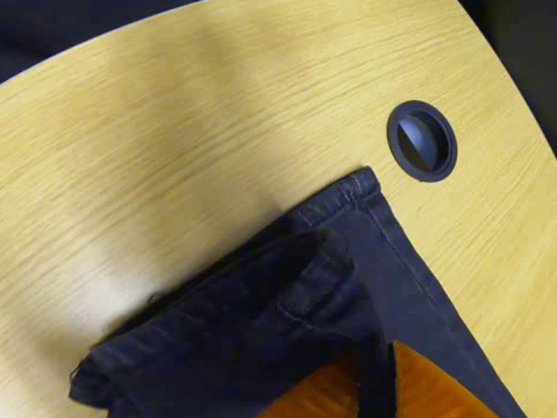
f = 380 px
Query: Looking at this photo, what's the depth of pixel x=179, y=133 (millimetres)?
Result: In camera coordinates, pixel x=179, y=133 has a depth of 164 mm.
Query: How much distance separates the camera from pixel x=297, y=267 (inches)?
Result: The camera sees pixel x=297, y=267 at a depth of 6.3 in.
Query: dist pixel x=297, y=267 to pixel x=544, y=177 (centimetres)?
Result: The straight-line distance between pixel x=297, y=267 and pixel x=544, y=177 is 24.1 cm.
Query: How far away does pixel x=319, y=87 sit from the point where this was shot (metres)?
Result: From the lens, pixel x=319, y=87 is about 0.192 m away.
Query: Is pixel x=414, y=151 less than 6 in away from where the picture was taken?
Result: no
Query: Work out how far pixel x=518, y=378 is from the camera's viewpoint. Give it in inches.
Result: Seen from the camera, pixel x=518, y=378 lies at a depth of 8.3 in.
